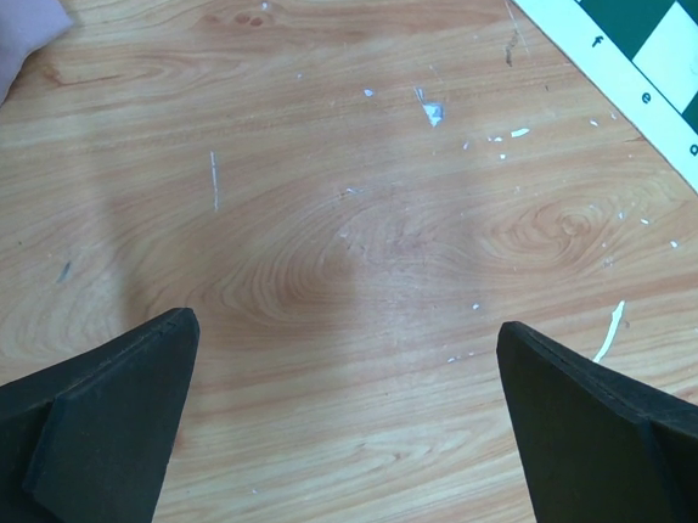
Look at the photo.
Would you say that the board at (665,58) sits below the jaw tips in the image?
no
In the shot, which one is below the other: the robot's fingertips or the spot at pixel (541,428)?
the spot at pixel (541,428)
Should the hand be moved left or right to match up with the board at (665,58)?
right
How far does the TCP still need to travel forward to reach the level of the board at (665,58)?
15.1 centimeters
